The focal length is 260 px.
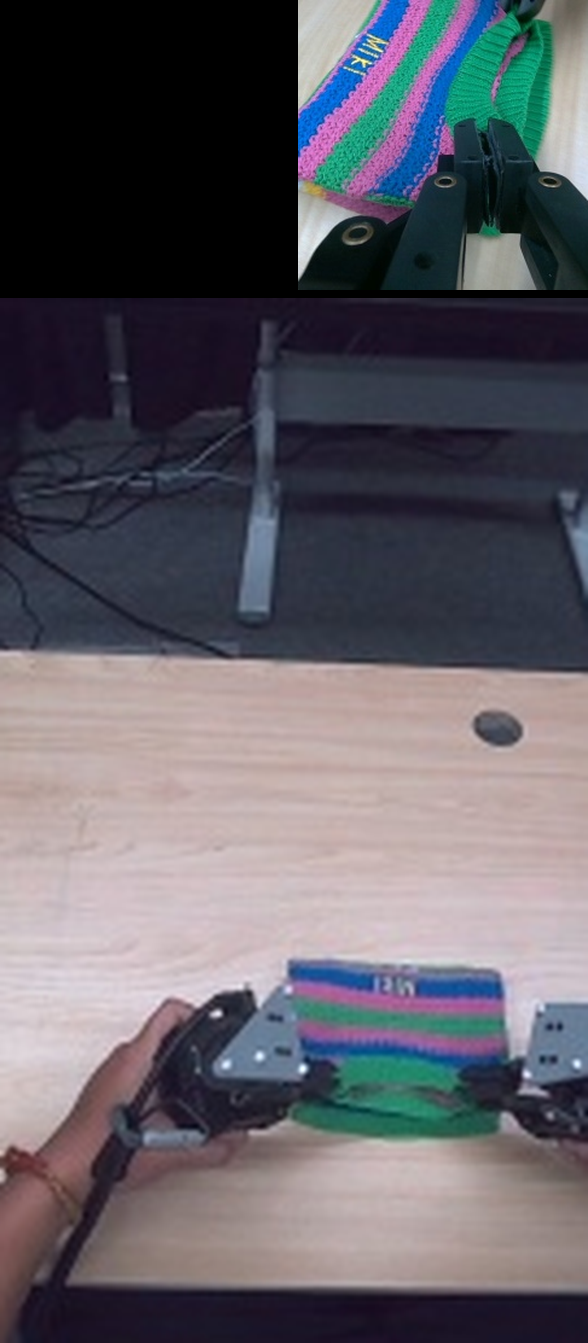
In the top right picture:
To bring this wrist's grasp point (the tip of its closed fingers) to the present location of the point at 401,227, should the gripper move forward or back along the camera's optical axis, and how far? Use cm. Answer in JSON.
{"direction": "back", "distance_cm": 4.3}

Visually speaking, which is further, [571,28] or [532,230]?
[571,28]

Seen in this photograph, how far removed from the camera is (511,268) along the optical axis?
11.8 centimetres

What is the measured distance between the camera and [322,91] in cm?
14.3

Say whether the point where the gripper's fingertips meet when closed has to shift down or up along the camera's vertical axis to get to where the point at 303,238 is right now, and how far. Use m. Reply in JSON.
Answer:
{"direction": "down", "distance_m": 0.041}

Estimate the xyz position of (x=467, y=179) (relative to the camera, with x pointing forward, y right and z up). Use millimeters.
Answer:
(84, 8, -11)

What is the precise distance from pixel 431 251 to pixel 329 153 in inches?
3.79

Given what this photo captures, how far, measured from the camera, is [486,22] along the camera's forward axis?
0.18 meters

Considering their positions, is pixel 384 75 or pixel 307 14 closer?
pixel 384 75

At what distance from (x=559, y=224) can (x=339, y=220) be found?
0.12 m

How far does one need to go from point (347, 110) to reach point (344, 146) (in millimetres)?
18

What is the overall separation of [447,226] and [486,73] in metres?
0.11

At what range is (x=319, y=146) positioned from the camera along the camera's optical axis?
5.11 inches

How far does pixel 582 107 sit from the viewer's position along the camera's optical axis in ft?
0.50

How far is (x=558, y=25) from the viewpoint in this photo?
189 millimetres

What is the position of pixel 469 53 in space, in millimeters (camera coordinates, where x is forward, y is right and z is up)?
(162, 17, 57)

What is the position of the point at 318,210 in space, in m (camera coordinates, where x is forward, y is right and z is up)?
(0.148, -0.068, -0.036)

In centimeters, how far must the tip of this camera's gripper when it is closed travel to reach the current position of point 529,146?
3.8

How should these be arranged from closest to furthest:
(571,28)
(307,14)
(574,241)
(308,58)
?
(574,241), (571,28), (308,58), (307,14)

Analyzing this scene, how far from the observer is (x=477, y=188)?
8.4cm

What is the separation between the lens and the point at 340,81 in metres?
0.15

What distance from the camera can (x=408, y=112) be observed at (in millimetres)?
137

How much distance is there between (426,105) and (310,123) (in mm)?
56

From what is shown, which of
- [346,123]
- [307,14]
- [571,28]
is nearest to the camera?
[346,123]

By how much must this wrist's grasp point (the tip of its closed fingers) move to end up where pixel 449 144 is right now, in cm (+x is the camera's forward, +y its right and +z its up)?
(1.4, -1.5, 0.8)

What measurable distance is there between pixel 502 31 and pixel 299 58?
0.16 meters
